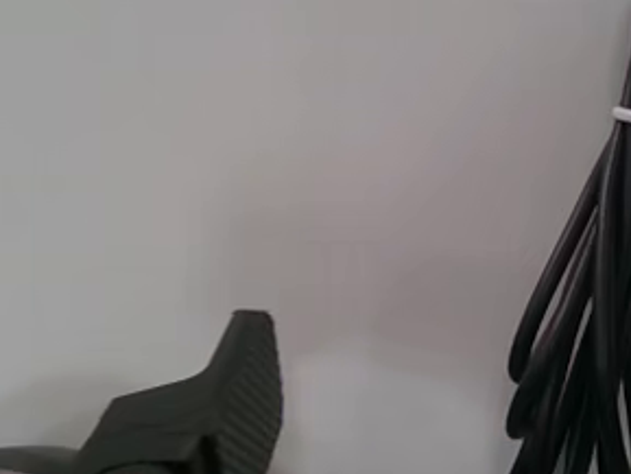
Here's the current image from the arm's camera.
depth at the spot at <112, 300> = 20 centimeters
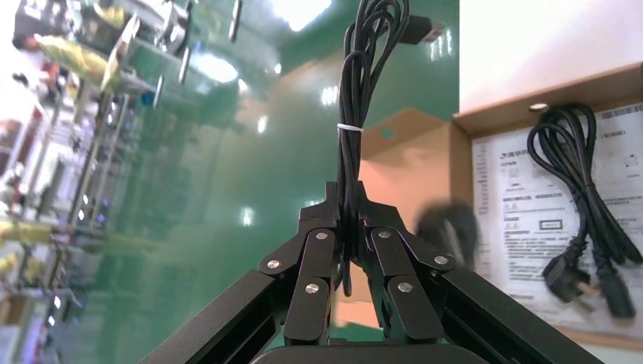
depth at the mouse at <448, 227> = 38 centimeters
